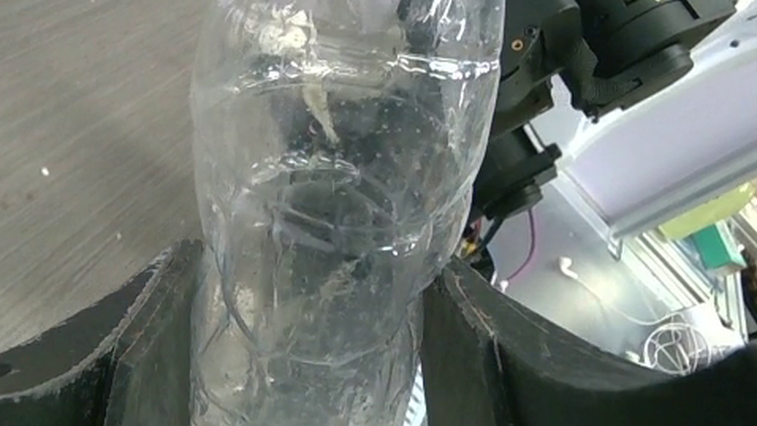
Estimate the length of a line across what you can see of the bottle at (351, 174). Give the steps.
Actual size ≈ 5.5 cm
Endpoints: (195, 152), (470, 191)
Size in the image = √((470 - 195)² + (191 - 152)²) = 278 px
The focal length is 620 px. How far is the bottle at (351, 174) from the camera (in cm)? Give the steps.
Distance from the camera = focal length × actual size / size in the image = 620 × 5.5 / 278 = 12.3 cm
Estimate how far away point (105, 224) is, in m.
0.40
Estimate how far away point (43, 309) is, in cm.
35.2
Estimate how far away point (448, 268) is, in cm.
11.9
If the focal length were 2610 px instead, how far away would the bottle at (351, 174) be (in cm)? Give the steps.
Distance from the camera = focal length × actual size / size in the image = 2610 × 5.5 / 278 = 51.6 cm
